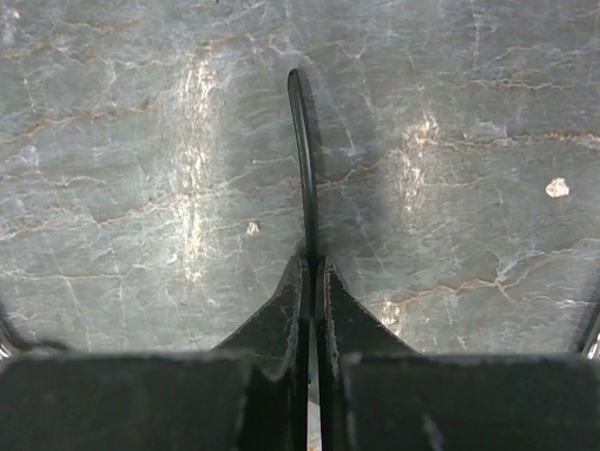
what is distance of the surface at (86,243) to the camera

0.158 m

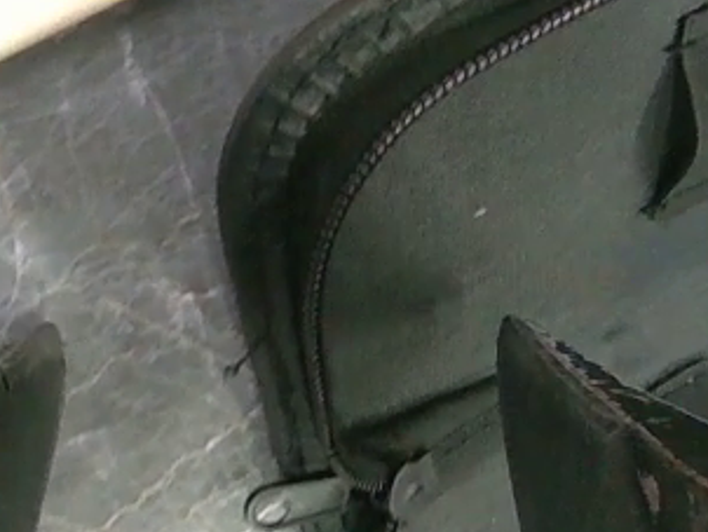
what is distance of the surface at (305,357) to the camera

0.145 m

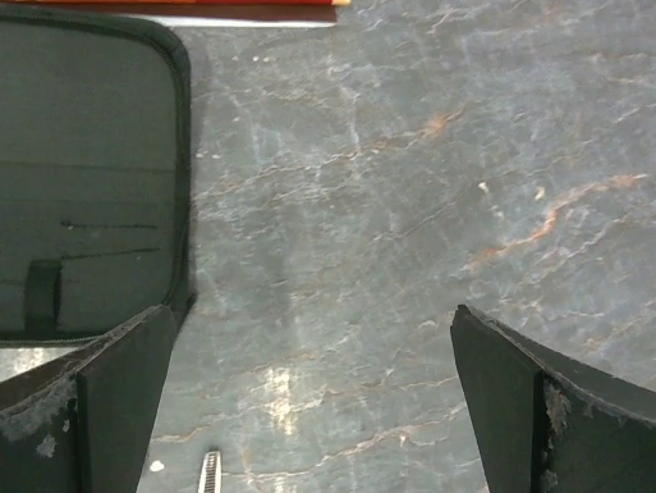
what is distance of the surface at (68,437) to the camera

0.088 m

